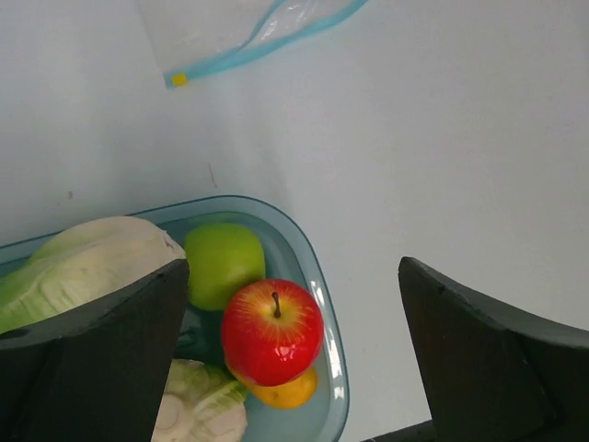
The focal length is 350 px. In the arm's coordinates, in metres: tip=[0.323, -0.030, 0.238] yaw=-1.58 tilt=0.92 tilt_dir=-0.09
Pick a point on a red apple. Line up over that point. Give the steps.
Red apple: at (271, 331)
Going straight down, the gripper lands at: (278, 248)
Offset right in the picture ≈ -0.007 m
Offset up in the picture ≈ -0.057 m
Picture right, in the arm's axes = (cos(yaw), sin(yaw)) = (cos(-1.58), sin(-1.58)) = (-0.009, -1.000)
Picture up, in the arm's axes = (-sin(yaw), cos(yaw)) = (1.000, -0.009)
Move = offset right * picture right + offset up * picture up = -0.007 * (-0.009, -1.000) + (-0.057) * (1.000, -0.009) = (-0.057, 0.008) m
Target = tip + move = (0.323, -0.030) + (-0.057, 0.008) = (0.266, -0.022) m
Length of the move = sqrt((-0.057)^2 + 0.008^2) = 0.058 m
Lined up already (within 0.02 m)? 0.058 >= 0.02, so no
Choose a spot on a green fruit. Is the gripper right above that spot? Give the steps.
Green fruit: at (224, 261)
Going straight down, the gripper lands at: (278, 248)
Offset right in the picture ≈ -0.045 m
Offset up in the picture ≈ -0.010 m
Picture right, in the arm's axes = (cos(yaw), sin(yaw)) = (cos(-1.58), sin(-1.58)) = (-0.009, -1.000)
Picture up, in the arm's axes = (-sin(yaw), cos(yaw)) = (1.000, -0.009)
Move = offset right * picture right + offset up * picture up = -0.045 * (-0.009, -1.000) + (-0.010) * (1.000, -0.009) = (-0.010, 0.045) m
Target = tip + move = (0.323, -0.030) + (-0.010, 0.045) = (0.313, 0.015) m
Length of the move = sqrt((-0.010)^2 + 0.045^2) = 0.046 m
Lined up (within 0.02 m)? 0.046 >= 0.02, so no
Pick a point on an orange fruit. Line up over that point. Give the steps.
Orange fruit: at (286, 391)
Going straight down, the gripper lands at: (278, 248)
Offset right in the picture ≈ 0.006 m
Offset up in the picture ≈ -0.124 m
Picture right, in the arm's axes = (cos(yaw), sin(yaw)) = (cos(-1.58), sin(-1.58)) = (-0.009, -1.000)
Picture up, in the arm's axes = (-sin(yaw), cos(yaw)) = (1.000, -0.009)
Move = offset right * picture right + offset up * picture up = 0.006 * (-0.009, -1.000) + (-0.124) * (1.000, -0.009) = (-0.124, -0.005) m
Target = tip + move = (0.323, -0.030) + (-0.124, -0.005) = (0.199, -0.035) m
Length of the move = sqrt((-0.124)^2 + (-0.005)^2) = 0.124 m
Lined up already (within 0.02 m)? 0.124 >= 0.02, so no
